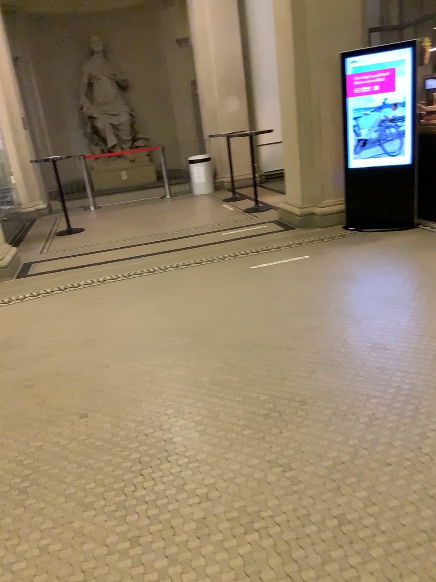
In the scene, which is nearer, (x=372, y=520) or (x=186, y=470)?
(x=372, y=520)

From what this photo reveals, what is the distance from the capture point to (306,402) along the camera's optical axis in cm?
234

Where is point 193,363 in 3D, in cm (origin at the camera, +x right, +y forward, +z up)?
(-14, 286, -47)

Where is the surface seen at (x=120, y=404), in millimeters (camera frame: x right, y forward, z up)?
(-506, 2523, -628)

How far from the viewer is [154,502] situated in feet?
6.00

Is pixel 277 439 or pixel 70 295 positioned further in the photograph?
pixel 70 295

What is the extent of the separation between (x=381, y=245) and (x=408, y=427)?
9.69 ft

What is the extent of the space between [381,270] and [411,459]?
2.36 m

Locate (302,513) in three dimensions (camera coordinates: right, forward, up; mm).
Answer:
(299, 1694, -805)

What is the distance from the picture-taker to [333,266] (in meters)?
4.28

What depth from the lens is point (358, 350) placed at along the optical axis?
2.77m

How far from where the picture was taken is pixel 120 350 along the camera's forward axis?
3.17m

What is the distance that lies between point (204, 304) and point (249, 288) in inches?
17.6

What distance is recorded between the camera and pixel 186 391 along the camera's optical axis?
2.58 metres

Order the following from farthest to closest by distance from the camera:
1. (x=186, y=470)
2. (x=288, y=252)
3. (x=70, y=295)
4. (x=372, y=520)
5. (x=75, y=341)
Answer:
(x=288, y=252) → (x=70, y=295) → (x=75, y=341) → (x=186, y=470) → (x=372, y=520)

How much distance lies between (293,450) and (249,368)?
0.75 meters

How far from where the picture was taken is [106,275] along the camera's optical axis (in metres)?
4.89

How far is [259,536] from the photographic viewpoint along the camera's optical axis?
1628mm

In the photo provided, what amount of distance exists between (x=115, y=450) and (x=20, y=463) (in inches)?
16.9

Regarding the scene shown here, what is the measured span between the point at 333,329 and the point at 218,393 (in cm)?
96

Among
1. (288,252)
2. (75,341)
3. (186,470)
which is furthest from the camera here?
(288,252)

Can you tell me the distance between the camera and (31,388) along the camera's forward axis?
2.82 m
